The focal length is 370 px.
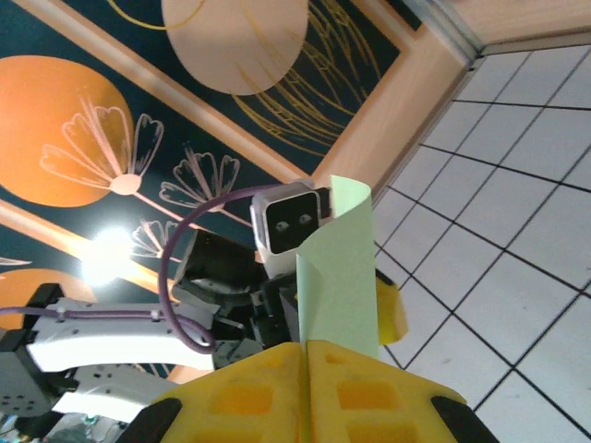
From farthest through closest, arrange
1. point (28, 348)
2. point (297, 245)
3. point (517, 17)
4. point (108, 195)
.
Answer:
1. point (108, 195)
2. point (517, 17)
3. point (28, 348)
4. point (297, 245)

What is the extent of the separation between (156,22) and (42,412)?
59.0 cm

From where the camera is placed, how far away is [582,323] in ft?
1.116

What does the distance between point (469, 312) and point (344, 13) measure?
0.569 metres

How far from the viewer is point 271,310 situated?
259 millimetres

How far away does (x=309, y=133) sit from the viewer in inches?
29.08

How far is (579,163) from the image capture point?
42.1 centimetres

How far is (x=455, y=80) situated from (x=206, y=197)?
22.70 inches

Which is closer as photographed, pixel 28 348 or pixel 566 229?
pixel 28 348

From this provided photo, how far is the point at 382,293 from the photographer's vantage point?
0.737 feet

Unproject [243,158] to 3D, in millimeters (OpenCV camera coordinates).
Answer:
(-103, -133, 726)

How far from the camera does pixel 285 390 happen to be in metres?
0.067

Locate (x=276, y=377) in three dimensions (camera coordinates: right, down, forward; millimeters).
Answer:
(-4, 30, 71)

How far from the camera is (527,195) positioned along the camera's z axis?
0.456 m

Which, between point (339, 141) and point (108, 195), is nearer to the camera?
point (108, 195)

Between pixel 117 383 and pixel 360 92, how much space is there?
0.646 metres

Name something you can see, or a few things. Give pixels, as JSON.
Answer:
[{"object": "sheet", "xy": [340, 277]}]

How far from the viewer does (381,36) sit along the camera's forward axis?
0.707 metres
